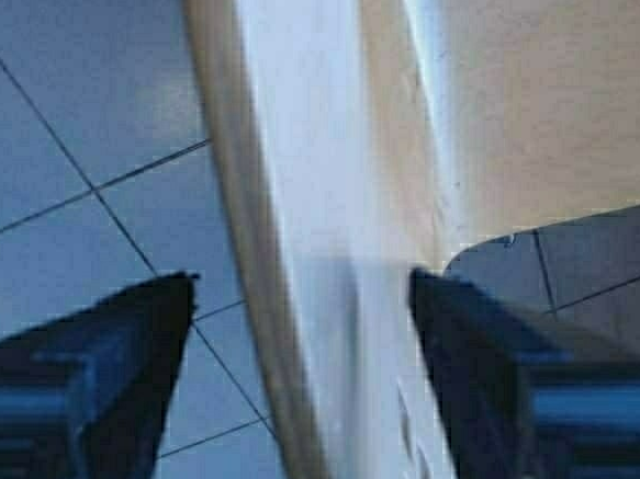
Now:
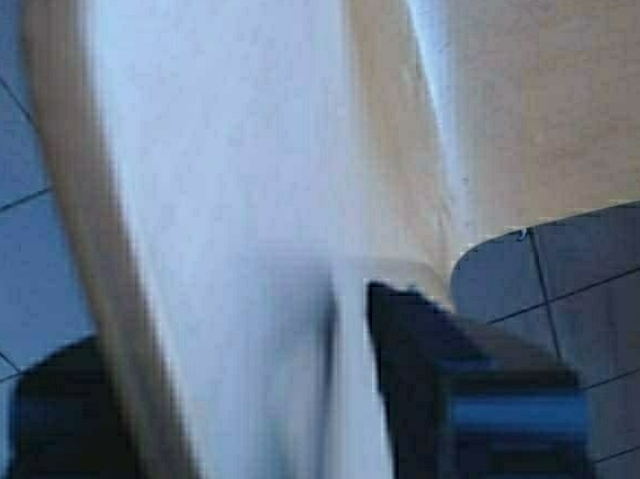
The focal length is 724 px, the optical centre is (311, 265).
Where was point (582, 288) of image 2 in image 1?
[587, 296]
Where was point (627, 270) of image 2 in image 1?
[631, 278]
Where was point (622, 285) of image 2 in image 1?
[627, 293]
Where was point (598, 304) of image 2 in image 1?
[603, 312]
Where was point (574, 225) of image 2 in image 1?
[579, 234]
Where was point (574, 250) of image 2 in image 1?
[579, 259]
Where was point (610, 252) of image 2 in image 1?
[615, 261]
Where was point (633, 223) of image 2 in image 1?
[637, 231]
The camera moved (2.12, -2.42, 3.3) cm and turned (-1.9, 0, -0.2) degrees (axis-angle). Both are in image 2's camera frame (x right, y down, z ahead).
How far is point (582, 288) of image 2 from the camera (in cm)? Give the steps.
Match in image 1: (587, 296)
Lens distortion: small
Corrected for the turn = (587, 296) rotated by (1.9, 0, 0.2) degrees = (587, 273)
Shift in y = 273 - 288 = -15 px
Pixels from centre = 273 - 265 = 8 px
Depth = (focal length * move down - pixels from centre * move ahead) / shift = (724 * (-2.42) - 8 * 3.3) / (-15) = (-1752.08 - 26.4) / (-15) = -1778.48 / (-15) = 118.6 cm
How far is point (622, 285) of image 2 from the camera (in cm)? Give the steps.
Match in image 1: (627, 293)
Lens distortion: small
Corrected for the turn = (627, 293) rotated by (1.9, 0, 0.2) degrees = (627, 270)
Shift in y = 270 - 285 = -15 px
Pixels from centre = 270 - 265 = 5 px
Depth = (focal length * move down - pixels from centre * move ahead) / shift = (724 * (-2.42) - 5 * 3.3) / (-15) = (-1752.08 - 16.5) / (-15) = -1768.58 / (-15) = 117.9 cm
